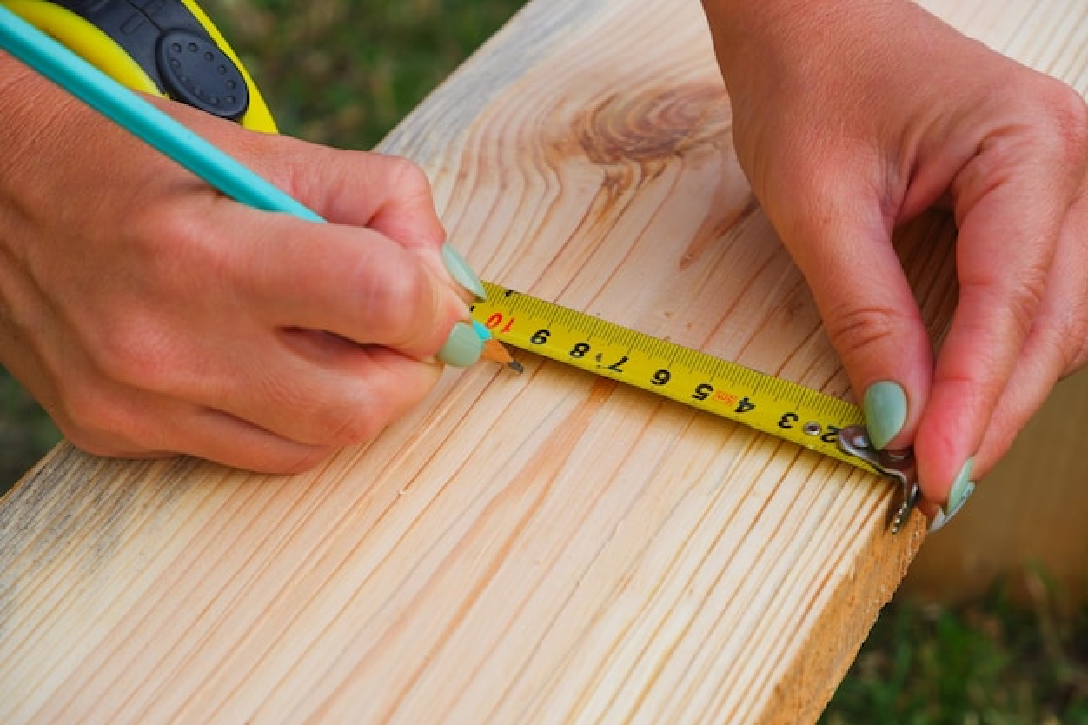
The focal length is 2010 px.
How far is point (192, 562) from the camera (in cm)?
43.5
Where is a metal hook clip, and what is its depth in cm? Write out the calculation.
Pixel: (887, 466)
Opposite edges: (850, 426), (916, 505)
Apparent size = √((916 - 850)² + (505 - 426)²) = 103 px
Real size ≈ 2.2 cm
Distance from the camera = focal length × real size / apparent size = 2010 × 2.2 / 103 = 42.9 cm
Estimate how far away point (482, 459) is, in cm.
44.4
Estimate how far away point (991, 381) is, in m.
0.437
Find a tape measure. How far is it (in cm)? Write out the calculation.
Pixel: (671, 372)
Opposite edges: (477, 303), (869, 466)
Apparent size = √((869 - 477)² + (466 - 303)²) = 425 px
Real size ≈ 9.5 cm
Distance from the camera = focal length × real size / apparent size = 2010 × 9.5 / 425 = 44.9 cm
